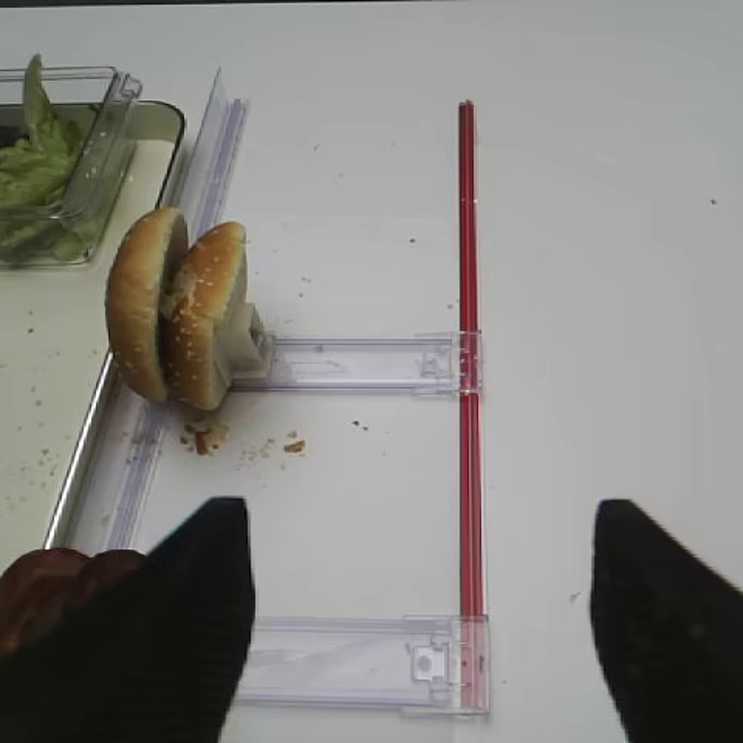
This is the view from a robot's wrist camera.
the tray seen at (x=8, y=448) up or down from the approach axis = down
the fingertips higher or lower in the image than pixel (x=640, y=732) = higher
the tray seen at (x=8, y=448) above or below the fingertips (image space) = above
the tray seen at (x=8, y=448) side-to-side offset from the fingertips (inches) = left 8
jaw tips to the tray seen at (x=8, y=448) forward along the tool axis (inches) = 10
